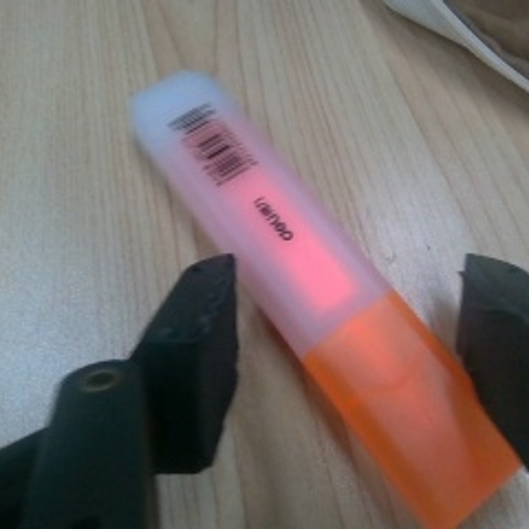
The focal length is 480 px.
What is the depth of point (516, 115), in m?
0.13
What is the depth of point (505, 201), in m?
0.12
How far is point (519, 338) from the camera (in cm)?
7.1
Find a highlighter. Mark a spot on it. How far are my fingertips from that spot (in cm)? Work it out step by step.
Where the fingertips would meet: pixel (345, 291), depth ≈ 11.2 cm
Highlighter: pixel (305, 265), depth ≈ 10.2 cm
Ahead = object depth − fingertip depth = 10.2 − 11.2 = -1.0 cm
Right of the fingertips ≈ -0.9 cm
Down from the fingertips ≈ -0.6 cm
Total distance = √(ahead² + right² + down²) = √((-1.0)² + (-0.9)² + (-0.6)²) = 1.5 cm
